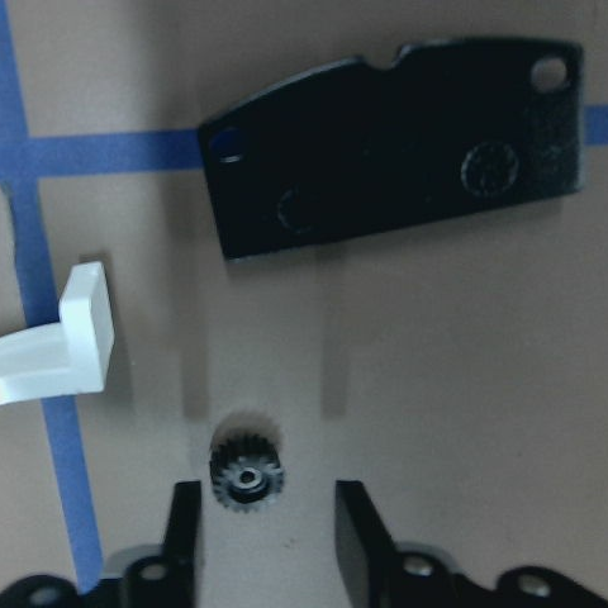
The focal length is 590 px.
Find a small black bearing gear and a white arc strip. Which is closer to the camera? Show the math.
Small black bearing gear: pixel (246, 465), depth ≈ 17.6 cm
White arc strip: pixel (55, 360), depth ≈ 14.9 cm
Compare the depths: 14.9 < 17.6
Answer: white arc strip
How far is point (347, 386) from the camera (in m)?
0.175
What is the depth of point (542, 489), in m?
0.190
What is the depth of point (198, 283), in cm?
16.3
